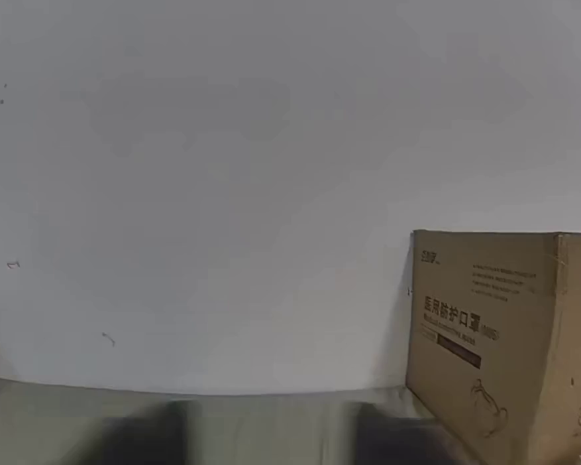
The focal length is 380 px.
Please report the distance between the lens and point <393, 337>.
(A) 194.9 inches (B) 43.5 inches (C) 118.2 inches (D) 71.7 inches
(B) 43.5 inches
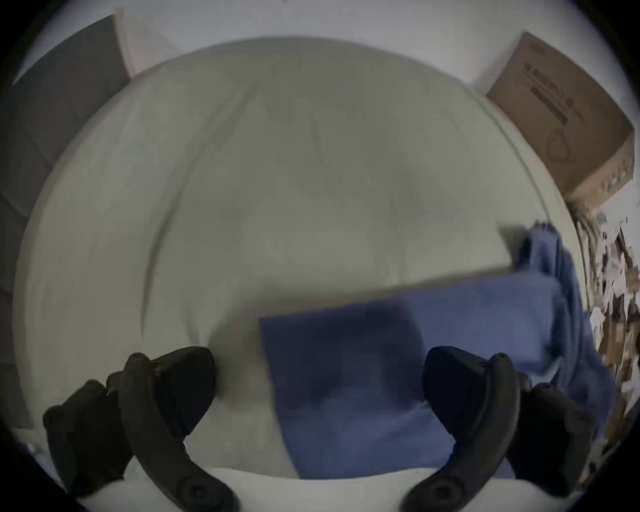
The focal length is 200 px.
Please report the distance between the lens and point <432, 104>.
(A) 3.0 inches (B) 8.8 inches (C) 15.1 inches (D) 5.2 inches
(B) 8.8 inches
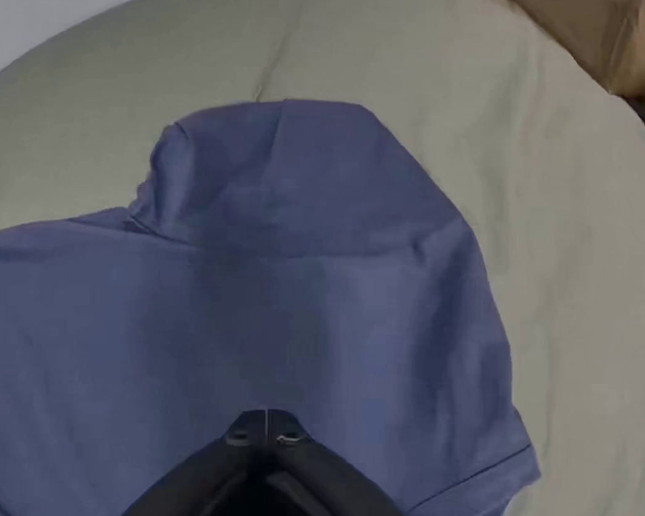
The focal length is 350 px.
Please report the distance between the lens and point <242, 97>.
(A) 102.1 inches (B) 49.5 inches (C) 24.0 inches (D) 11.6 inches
(D) 11.6 inches
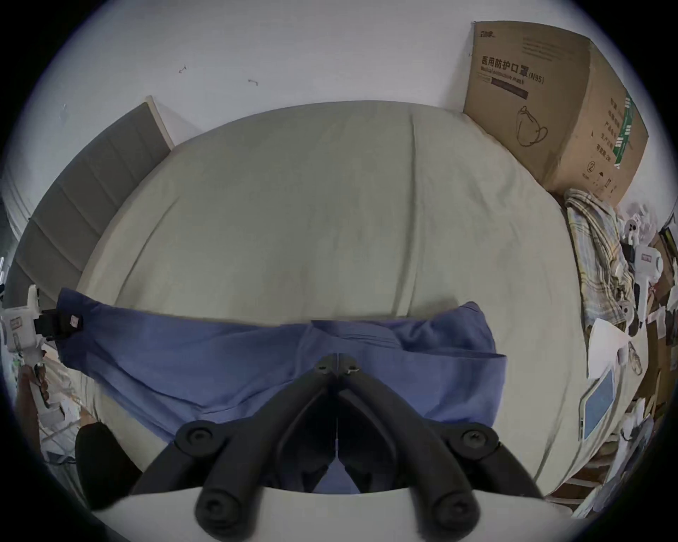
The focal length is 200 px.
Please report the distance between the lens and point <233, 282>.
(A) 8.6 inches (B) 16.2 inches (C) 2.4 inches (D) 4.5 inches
(A) 8.6 inches
